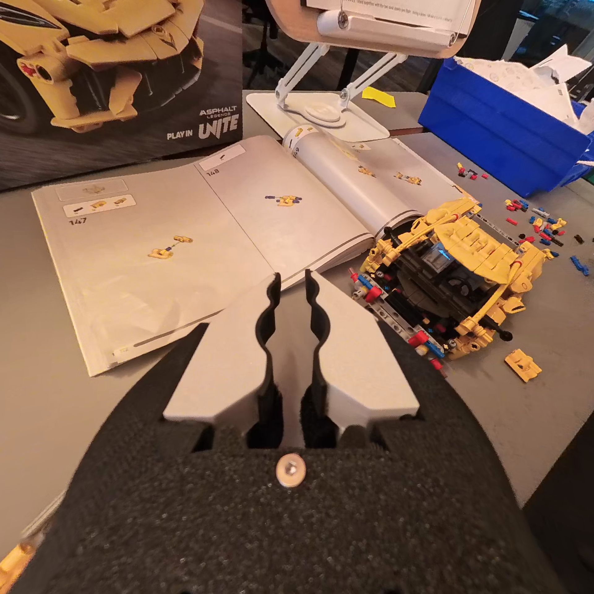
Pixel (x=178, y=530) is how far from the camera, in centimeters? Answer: 4.2 centimetres.
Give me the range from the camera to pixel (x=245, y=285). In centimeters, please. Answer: 21.3 centimetres.
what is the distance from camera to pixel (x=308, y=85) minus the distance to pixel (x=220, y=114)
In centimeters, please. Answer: 189.9 centimetres.
